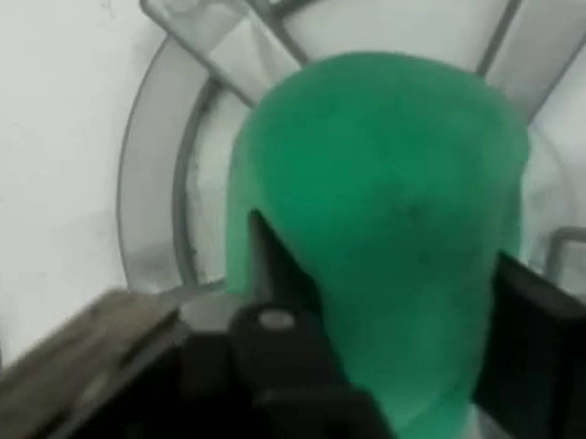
I need the actual distance from the spot at pixel (486, 316) to the spot at pixel (478, 213), not the on-screen one.
[1] 2 centimeters
[2] 4 centimeters
1

please estimate depth for the spot at pixel (478, 213)
[1] 31 centimeters
[2] 8 centimeters
[3] 16 centimeters
3

Judging by depth only, is the spot at pixel (135, 337) nearer to the viewer than the plushy at pixel (395, 146)?
[1] No
[2] Yes
2

